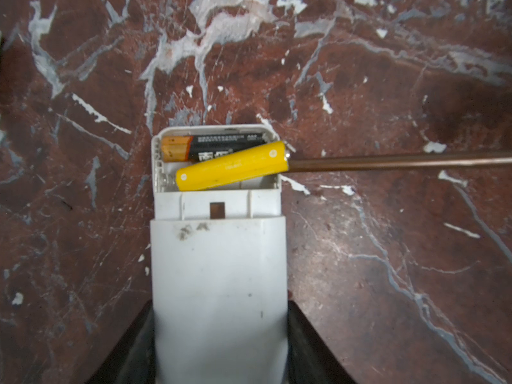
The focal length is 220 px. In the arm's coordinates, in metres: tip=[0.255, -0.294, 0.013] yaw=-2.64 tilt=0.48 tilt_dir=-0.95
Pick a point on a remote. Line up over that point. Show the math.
Remote: at (218, 266)
Going straight down, the gripper lands at: (222, 315)
Gap right in the picture ~ 0.000 m
Gap up in the picture ~ 0.024 m
Picture right, in the arm's axes = (cos(yaw), sin(yaw)) = (cos(-2.64), sin(-2.64)) = (-0.877, -0.481)
Picture up, in the arm's axes = (-sin(yaw), cos(yaw)) = (0.481, -0.877)
Move = gap right * picture right + gap up * picture up = 0.000 * (-0.877, -0.481) + 0.024 * (0.481, -0.877) = (0.012, -0.021) m
Goal = tip + move = (0.255, -0.294) + (0.012, -0.021) = (0.267, -0.315) m
Length of the move = sqrt(0.012**2 + (-0.021)**2) = 0.024 m
Lined up before moving (within 0.02 m)? 0.024 >= 0.02, so no
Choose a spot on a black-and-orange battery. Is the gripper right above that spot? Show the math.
Black-and-orange battery: at (218, 146)
Going straight down, the gripper lands at: (222, 315)
Gap right in the picture ~ -0.001 m
Gap up in the picture ~ 0.068 m
Picture right, in the arm's axes = (cos(yaw), sin(yaw)) = (cos(-2.64), sin(-2.64)) = (-0.877, -0.481)
Picture up, in the arm's axes = (-sin(yaw), cos(yaw)) = (0.481, -0.877)
Move = gap right * picture right + gap up * picture up = -0.001 * (-0.877, -0.481) + 0.068 * (0.481, -0.877) = (0.034, -0.059) m
Goal = tip + move = (0.255, -0.294) + (0.034, -0.059) = (0.289, -0.353) m
Length of the move = sqrt(0.034**2 + (-0.059)**2) = 0.068 m
Lined up (within 0.02 m)? 0.068 >= 0.02, so no
